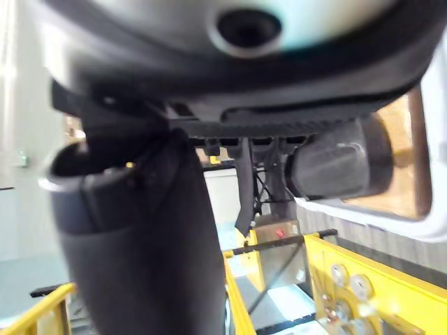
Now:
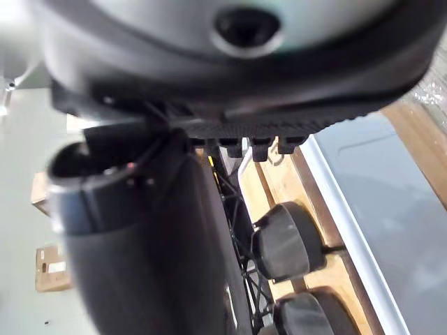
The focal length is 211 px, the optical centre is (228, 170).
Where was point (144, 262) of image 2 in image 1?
on the gripper
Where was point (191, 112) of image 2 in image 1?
on the gripper
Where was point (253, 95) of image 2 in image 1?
on the gripper
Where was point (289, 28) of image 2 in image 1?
moved
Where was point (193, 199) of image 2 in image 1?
on the gripper
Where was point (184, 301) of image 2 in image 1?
on the gripper
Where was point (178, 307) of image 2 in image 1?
on the gripper
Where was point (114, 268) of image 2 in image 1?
on the gripper
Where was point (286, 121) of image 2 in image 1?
on the gripper
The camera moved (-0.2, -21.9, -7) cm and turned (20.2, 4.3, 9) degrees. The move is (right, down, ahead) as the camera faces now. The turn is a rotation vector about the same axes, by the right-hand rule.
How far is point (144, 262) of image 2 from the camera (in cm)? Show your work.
Match in image 1: it moves with the camera, so can't triangulate
Depth by eye ~ 5.0 cm
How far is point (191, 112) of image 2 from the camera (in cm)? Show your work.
Match in image 1: it moves with the camera, so can't triangulate
Depth by eye ~ 5.7 cm
